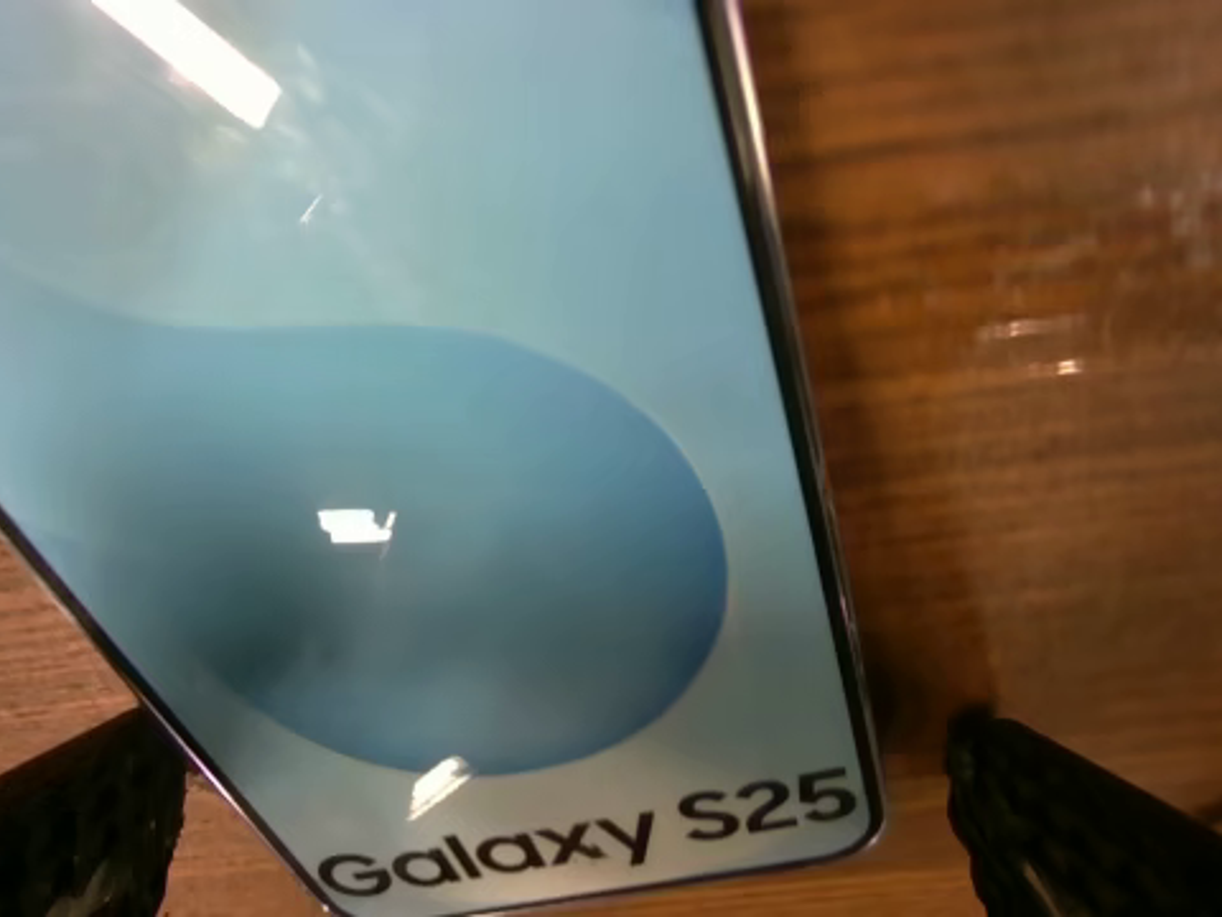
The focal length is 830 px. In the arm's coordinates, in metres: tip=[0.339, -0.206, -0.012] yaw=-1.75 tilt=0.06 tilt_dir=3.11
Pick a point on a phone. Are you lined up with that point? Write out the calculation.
Phone: pixel (294, 278)
Where the gripper would land: (573, 754)
Gap right in the image ~ -0.020 m
Gap up in the image ~ 0.058 m
Image right, in the arm's axes = (cos(yaw), sin(yaw)) = (cos(-1.75), sin(-1.75)) = (-0.178, -0.984)
Image up, in the arm's axes = (-sin(yaw), cos(yaw)) = (0.984, -0.178)
Move = gap right * image right + gap up * image up = -0.020 * (-0.178, -0.984) + 0.058 * (0.984, -0.178) = (0.061, 0.009) m
New position = tip + move = (0.339, -0.206) + (0.061, 0.009) = (0.400, -0.197) m
Length of the move = sqrt(0.061**2 + 0.009**2) = 0.062 m
Lined up (within 0.02 m)? 0.062 >= 0.02, so no
